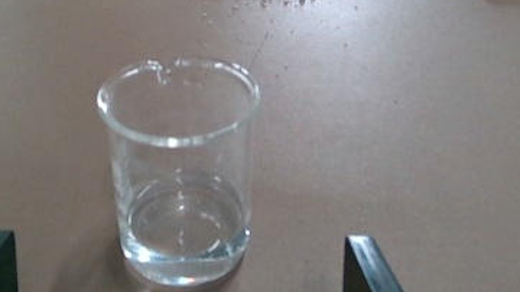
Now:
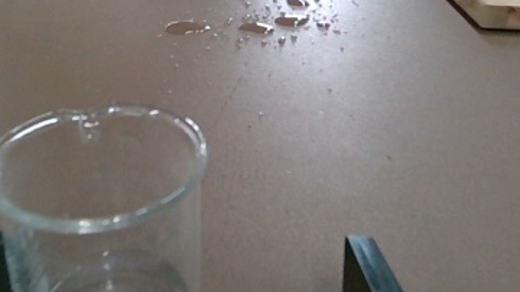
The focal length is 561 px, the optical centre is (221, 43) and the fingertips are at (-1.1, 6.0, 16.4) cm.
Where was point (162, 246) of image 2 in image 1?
[221, 165]
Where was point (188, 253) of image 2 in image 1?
[242, 170]
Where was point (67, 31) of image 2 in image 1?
out of view
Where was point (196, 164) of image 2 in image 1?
[251, 102]
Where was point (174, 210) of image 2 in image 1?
[233, 136]
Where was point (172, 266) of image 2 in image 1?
[228, 181]
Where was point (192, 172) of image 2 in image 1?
[248, 109]
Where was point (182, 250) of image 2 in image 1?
[238, 168]
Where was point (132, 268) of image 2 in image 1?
[195, 183]
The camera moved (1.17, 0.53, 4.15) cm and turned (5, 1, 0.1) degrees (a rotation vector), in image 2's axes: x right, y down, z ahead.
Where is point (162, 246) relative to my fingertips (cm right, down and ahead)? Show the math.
Match in image 1: (221, 165)
Lens distortion: small
Corrected for the turn = (221, 165) rotated by (-5, -1, -0.1) degrees = (211, 217)
Disparity in x = 211 - 162 = 49 px
Pixels from centre = 211 - 221 = -10 px
Depth = (focal length * move right - pixels from centre * move ahead) / disparity = (561 * 1.17 - (-10) * 4.15) / 49 = (656.37 - (-41.5)) / 49 = 697.87 / 49 = 14.2 cm
Right of the camera = (x - centre x) * depth / focal length = (162 - 221) * 14.2 / 561 = -1.5 cm
Down from the camera = (y - centre y) * depth / focal length = (246 - 43) * 14.2 / 561 = 5.1 cm
Offset = (right, down, depth) - fingertips = (-1.5, 5.1, 14.2) - (-1.1, 6.0, 16.4) = (-0.4, -0.9, -2.2) cm
Between the fingers? maybe
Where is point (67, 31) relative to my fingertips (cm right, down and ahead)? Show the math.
Match in image 1: out of view, so can't triangulate
Depth: about 36.3 cm
Right of the camera = (x - centre x) * depth / focal length = (67 - 221) * 36.3 / 561 = -10.0 cm
Down from the camera = (y - centre y) * depth / focal length = (31 - 43) * 36.3 / 561 = -0.8 cm
Offset = (right, down, depth) - fingertips = (-10.0, -0.8, 36.3) - (-1.1, 6.0, 16.4) = (-8.9, -6.8, 19.9) cm
Between the fingers? no
